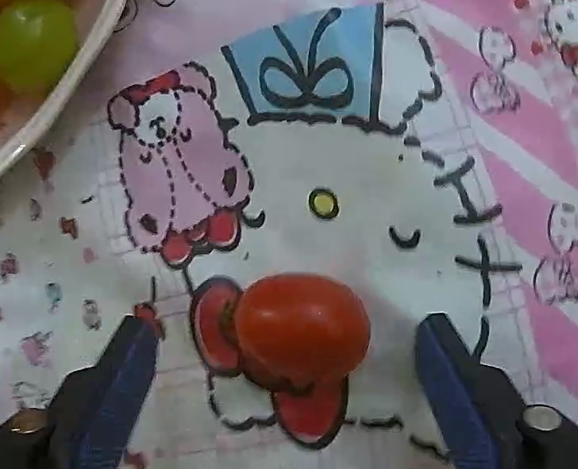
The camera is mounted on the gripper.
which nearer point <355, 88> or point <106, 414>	Point <106, 414>
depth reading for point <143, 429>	0.149m
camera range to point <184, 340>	0.148m
